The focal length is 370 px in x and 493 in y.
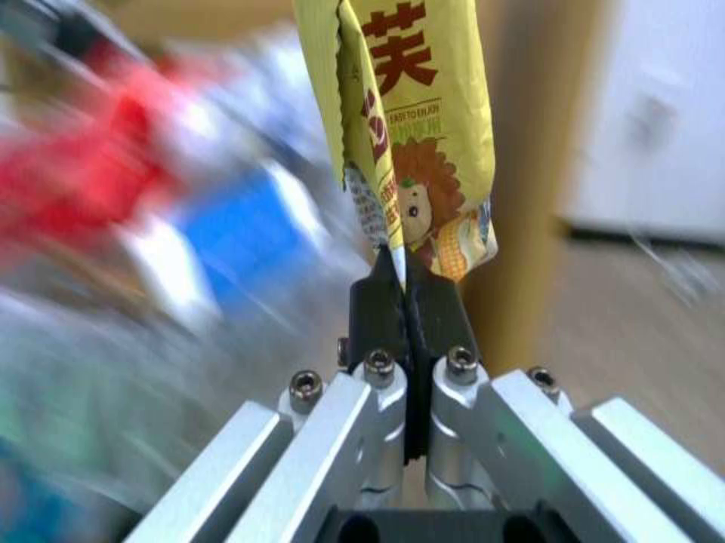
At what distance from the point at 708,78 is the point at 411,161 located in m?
1.289

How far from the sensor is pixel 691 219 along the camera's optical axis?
1102 mm

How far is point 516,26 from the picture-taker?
394mm

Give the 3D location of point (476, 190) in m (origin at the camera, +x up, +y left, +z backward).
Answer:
(0.025, -0.047, -0.151)

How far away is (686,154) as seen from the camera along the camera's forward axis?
3.442 feet

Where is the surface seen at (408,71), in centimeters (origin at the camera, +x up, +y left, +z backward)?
(5.3, -1.6, -13.0)

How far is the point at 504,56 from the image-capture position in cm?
41.1

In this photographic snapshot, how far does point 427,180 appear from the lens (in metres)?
0.149

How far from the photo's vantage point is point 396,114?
0.138 meters

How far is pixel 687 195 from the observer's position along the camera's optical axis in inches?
42.61

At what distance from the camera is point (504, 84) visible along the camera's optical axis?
1.400 feet

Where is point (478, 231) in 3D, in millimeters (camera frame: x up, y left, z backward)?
(13, -51, -161)

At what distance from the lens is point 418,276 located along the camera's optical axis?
0.127 metres
